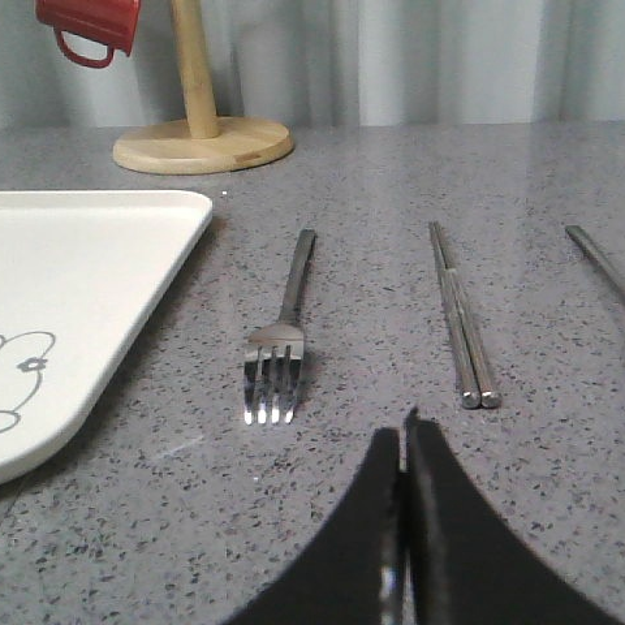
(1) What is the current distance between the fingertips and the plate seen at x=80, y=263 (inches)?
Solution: About 12.0in from the plate.
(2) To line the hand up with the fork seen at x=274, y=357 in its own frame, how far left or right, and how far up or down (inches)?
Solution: It's 2.1in left and 1.7in down.
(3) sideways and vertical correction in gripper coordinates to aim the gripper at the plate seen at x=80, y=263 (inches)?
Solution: The gripper should go 7.1in left and 1.5in down.
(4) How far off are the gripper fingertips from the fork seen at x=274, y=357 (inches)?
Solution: 6.0in away.
